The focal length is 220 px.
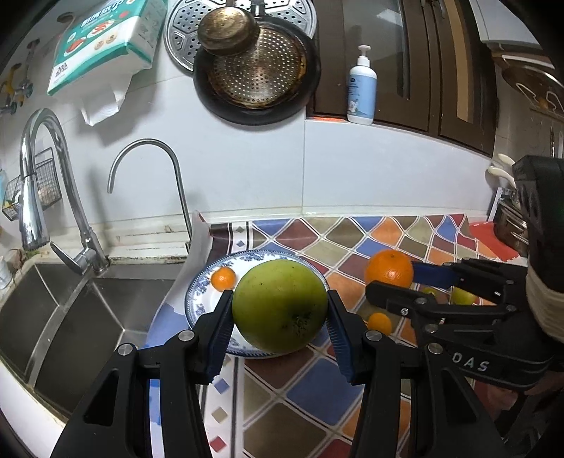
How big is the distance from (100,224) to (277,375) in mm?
554

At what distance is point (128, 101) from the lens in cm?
29.3

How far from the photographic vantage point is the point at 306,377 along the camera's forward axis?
0.694 feet

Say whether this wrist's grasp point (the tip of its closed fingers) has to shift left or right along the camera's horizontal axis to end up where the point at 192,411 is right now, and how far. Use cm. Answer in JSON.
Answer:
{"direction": "left", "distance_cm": 2.4}

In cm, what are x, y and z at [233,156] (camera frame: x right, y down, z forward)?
(-8.9, -16.1, 39.3)

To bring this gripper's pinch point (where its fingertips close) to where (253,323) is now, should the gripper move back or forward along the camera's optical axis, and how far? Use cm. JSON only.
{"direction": "back", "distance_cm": 3.8}

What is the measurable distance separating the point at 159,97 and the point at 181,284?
0.355 m

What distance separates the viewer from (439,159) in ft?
1.365

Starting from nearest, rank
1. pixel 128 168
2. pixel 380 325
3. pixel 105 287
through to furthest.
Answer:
pixel 380 325
pixel 105 287
pixel 128 168

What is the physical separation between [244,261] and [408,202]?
422 mm

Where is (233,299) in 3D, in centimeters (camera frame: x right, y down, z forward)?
(-2.4, 3.1, 10.8)

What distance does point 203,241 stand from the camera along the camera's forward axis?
404 millimetres

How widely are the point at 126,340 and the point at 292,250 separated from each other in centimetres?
34.8

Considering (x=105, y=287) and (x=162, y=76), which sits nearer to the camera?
(x=162, y=76)

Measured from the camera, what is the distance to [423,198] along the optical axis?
18.68 inches

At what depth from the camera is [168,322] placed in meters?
0.267

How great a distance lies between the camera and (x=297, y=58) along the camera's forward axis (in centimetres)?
26.3

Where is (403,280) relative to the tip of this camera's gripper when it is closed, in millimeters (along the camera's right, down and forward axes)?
(94, -4, 12)

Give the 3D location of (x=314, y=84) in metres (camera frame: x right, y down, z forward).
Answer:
(0.064, -0.280, 0.314)

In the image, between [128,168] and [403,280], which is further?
[128,168]

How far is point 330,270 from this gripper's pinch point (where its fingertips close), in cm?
25.9

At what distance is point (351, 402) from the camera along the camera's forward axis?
178mm

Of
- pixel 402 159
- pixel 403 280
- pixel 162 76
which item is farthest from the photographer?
pixel 402 159

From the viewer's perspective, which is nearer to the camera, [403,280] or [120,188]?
[403,280]

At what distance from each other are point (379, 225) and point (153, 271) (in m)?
0.507

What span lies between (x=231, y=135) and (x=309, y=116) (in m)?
0.176

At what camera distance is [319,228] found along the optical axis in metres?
0.457
